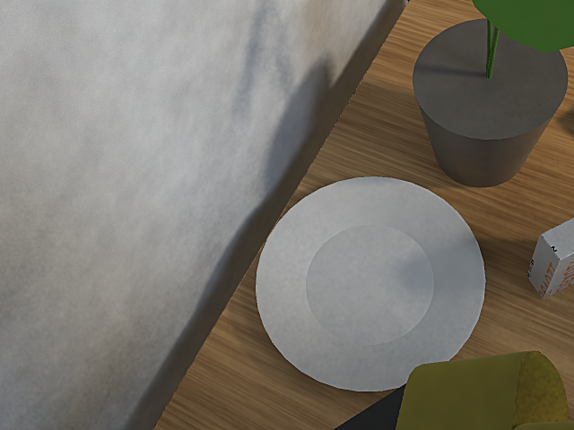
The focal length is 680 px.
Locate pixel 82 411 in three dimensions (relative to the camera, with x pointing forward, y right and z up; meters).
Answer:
(0.588, -0.176, -0.169)

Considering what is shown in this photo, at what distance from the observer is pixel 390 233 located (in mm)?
669

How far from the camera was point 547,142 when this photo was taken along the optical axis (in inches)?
26.97

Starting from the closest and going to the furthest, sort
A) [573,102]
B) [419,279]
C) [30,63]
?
[30,63] < [419,279] < [573,102]

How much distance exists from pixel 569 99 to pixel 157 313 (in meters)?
0.477

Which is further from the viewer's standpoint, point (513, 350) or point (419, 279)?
point (419, 279)

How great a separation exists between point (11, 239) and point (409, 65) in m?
0.488

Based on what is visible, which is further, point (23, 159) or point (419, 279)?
point (419, 279)

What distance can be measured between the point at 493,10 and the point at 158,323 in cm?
40.6

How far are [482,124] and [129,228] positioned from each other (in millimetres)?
307

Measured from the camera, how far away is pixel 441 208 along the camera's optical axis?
0.654 meters

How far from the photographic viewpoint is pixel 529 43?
1.512ft

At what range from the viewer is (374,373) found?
59.9 centimetres

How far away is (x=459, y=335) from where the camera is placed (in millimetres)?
596

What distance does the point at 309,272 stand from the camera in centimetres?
66.6

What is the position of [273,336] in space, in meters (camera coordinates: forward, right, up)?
(0.627, -0.013, -0.113)

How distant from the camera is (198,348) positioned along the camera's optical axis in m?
0.748
